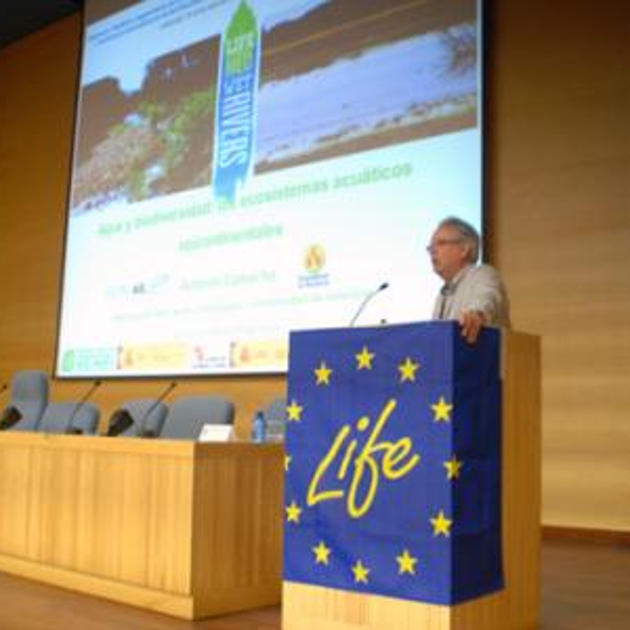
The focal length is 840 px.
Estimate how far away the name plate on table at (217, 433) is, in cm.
292.4
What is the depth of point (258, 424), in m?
3.146
